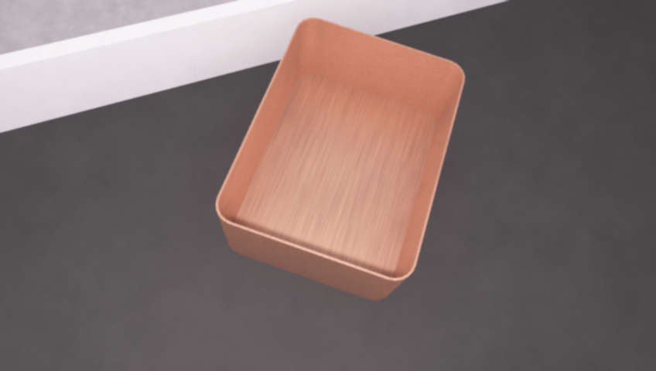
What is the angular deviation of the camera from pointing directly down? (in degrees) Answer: 23 deg
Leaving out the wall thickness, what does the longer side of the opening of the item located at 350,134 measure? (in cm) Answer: 28.6 centimetres
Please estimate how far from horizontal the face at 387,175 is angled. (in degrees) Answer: 0 deg
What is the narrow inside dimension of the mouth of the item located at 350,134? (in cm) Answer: 21.4 centimetres
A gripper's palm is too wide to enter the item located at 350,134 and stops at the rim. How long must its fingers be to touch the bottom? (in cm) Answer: 11.6 centimetres
